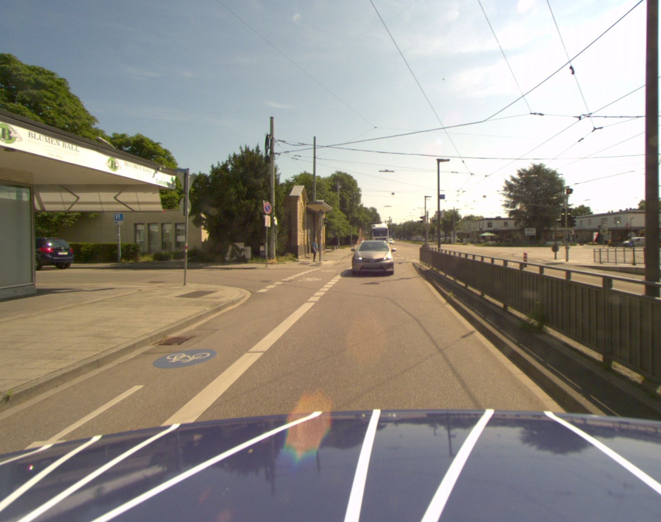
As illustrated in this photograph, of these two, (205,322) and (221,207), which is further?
(221,207)

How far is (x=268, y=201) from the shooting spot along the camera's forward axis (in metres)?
21.6

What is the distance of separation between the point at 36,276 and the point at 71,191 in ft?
25.3

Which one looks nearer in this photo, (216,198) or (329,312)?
(329,312)

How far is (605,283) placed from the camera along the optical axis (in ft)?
37.3

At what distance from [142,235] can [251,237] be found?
394 inches

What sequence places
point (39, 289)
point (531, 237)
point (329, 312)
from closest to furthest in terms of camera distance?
point (329, 312), point (39, 289), point (531, 237)

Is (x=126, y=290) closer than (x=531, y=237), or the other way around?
(x=126, y=290)

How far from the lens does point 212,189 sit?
19.7m

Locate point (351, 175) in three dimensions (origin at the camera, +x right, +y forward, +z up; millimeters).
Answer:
(4327, 61262, 15794)

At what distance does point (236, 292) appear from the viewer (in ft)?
37.3

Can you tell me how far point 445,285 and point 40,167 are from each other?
10300 mm

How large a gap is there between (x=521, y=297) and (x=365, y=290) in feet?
19.0

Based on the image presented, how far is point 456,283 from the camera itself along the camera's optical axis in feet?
33.6

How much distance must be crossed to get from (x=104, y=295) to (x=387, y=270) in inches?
354

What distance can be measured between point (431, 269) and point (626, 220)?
234 feet

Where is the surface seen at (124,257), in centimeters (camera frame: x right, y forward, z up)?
(-1139, 2086, 27)

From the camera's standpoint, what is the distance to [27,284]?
45.4ft

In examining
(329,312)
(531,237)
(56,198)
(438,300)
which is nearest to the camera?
(329,312)

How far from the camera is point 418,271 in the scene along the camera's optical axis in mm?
15724

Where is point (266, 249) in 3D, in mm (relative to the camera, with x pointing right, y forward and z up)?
(-3696, 21274, 706)

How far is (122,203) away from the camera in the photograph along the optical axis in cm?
1081

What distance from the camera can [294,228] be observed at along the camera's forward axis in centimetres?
2311
